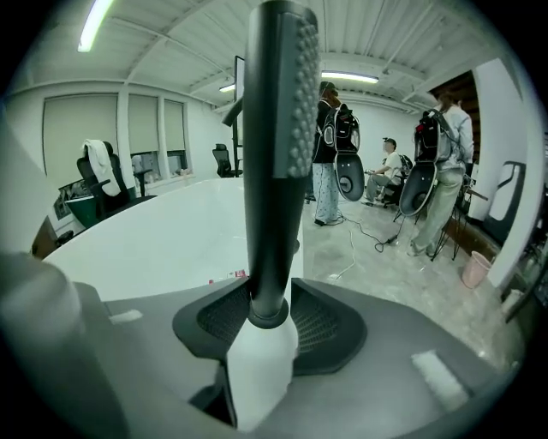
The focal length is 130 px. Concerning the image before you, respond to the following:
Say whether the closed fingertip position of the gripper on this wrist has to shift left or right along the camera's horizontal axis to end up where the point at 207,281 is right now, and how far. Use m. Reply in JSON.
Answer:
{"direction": "left", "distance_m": 0.337}

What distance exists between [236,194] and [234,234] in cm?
32.6

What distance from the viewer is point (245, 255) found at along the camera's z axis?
2.588ft

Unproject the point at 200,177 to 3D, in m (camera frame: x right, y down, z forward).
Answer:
(-2.184, -1.186, 3.575)

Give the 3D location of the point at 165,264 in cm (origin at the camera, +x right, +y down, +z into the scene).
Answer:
(-57.8, 26.4, 56.0)

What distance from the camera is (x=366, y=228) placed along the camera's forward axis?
53.25 inches

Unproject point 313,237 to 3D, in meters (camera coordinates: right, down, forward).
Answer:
(0.428, 0.219, 1.287)

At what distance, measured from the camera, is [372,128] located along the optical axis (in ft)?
8.466

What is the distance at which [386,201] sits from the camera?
2151 mm

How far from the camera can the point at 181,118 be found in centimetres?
263.4

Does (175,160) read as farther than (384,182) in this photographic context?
Yes

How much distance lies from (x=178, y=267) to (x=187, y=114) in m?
4.073

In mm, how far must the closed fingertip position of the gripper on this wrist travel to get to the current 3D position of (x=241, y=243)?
856

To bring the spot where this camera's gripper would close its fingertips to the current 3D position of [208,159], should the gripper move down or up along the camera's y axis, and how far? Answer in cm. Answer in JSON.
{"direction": "up", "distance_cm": 185.6}

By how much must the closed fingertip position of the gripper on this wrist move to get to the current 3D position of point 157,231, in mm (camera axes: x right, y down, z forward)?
(-583, 30, 425)

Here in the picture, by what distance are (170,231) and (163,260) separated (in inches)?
6.48

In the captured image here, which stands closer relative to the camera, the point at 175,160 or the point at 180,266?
the point at 180,266

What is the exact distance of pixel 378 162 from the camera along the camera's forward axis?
9.423 ft

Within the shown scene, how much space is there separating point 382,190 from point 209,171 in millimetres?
4767

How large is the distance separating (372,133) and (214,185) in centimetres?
413.7

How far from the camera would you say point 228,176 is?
295.4cm

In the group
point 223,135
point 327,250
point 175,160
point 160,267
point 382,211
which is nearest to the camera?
point 160,267

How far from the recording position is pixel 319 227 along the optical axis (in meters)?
1.431

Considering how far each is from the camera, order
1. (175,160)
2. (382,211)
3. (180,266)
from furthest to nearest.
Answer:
(175,160), (382,211), (180,266)

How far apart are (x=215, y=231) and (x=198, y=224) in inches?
6.73

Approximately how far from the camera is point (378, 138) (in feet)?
8.623
